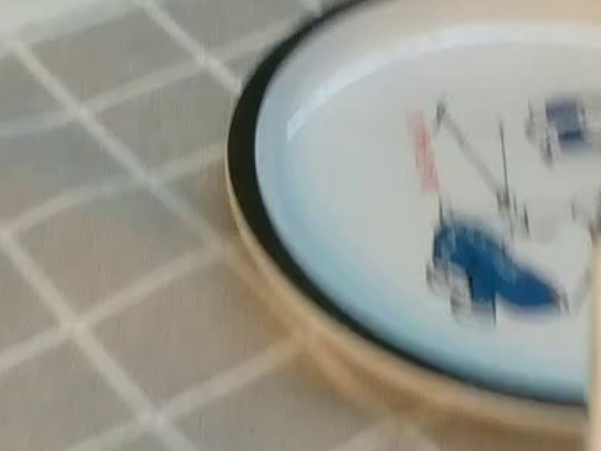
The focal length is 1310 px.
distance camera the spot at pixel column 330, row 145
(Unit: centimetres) around 39.3 cm
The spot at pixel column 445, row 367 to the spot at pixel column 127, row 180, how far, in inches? around 4.7 in
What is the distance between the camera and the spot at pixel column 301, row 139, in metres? around 0.389 m
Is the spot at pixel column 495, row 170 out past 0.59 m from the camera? no
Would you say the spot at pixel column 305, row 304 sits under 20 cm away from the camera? no
